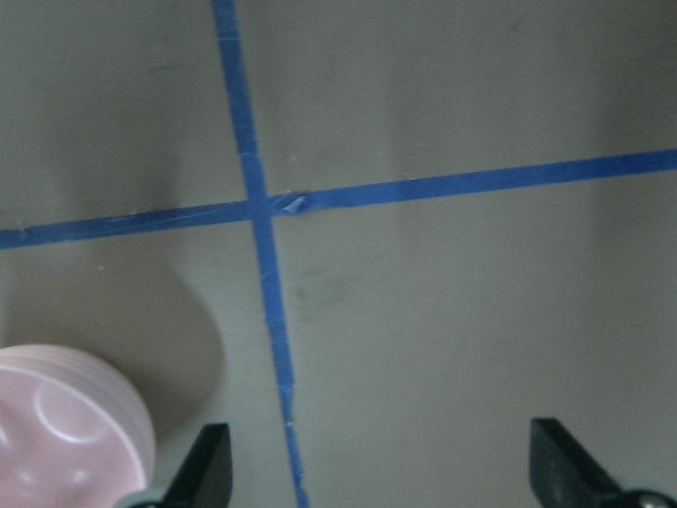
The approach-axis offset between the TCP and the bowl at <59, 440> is 0.101 metres.
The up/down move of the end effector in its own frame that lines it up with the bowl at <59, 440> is 0.055 metres down.
